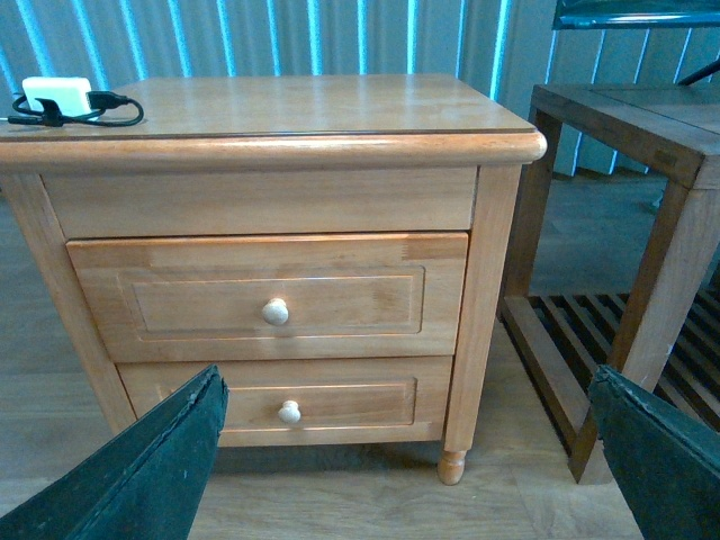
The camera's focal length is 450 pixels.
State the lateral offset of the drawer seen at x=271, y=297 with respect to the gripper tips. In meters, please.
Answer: Left by 0.095 metres.
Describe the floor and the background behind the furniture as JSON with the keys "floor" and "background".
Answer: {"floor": "greyish wood-look floor", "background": "blue-teal surface with vertical ridges"}
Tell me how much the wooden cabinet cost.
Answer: I can't tell what the cabinet cost from a photo.
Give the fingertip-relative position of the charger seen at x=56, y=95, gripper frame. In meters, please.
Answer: Left by 0.268 metres; up by 0.014 metres; forward by 0.328 metres.
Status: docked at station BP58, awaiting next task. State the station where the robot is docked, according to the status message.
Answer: The robot is docked at station BP58.
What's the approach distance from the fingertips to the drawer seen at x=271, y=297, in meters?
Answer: Approx. 0.288 metres.
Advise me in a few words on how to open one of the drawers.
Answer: Pull its round knob gently, straight out.
